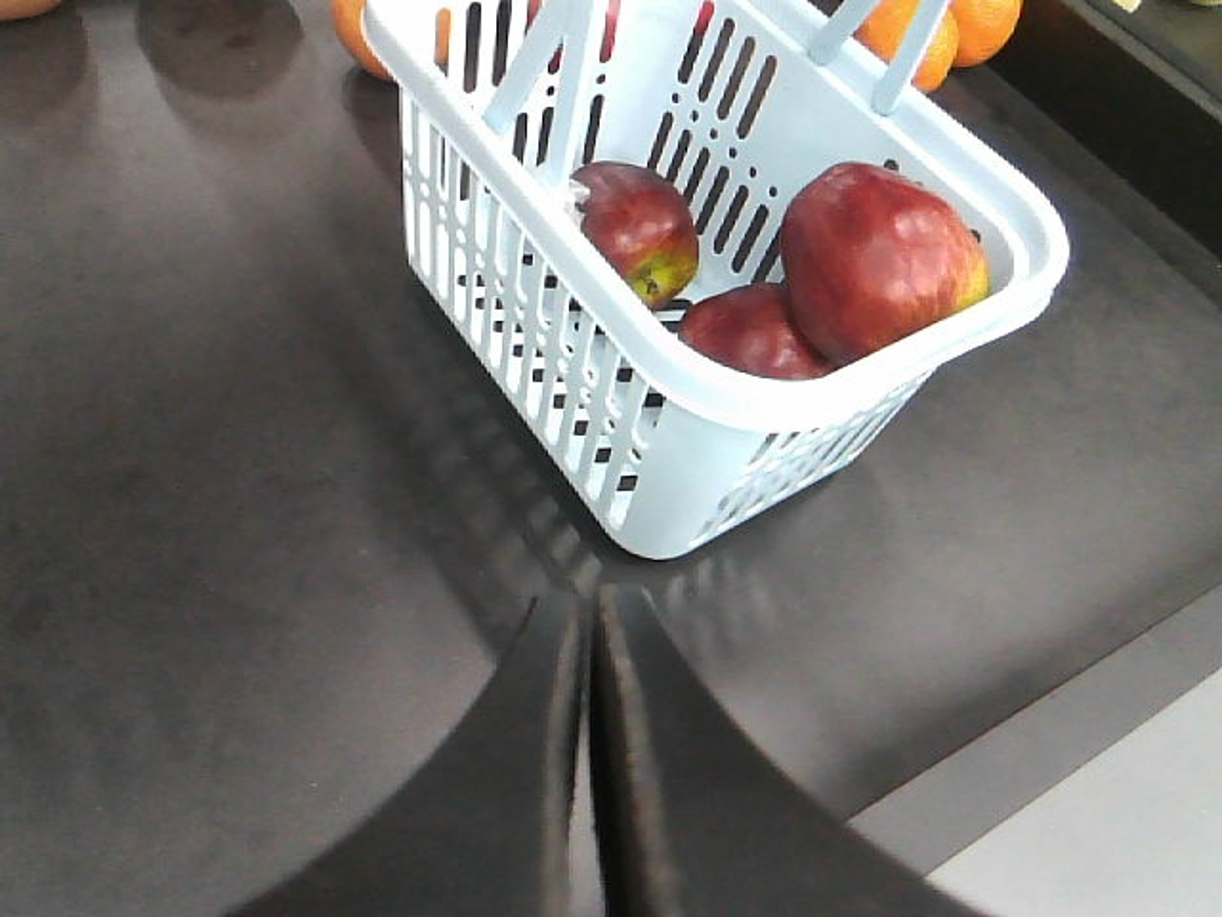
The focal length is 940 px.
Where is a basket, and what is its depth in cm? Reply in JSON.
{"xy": [739, 104], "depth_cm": 48.2}
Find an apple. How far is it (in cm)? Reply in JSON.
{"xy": [881, 258], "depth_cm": 35.4}
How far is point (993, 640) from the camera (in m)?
0.428
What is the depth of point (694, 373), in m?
0.298
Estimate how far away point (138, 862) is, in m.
0.321
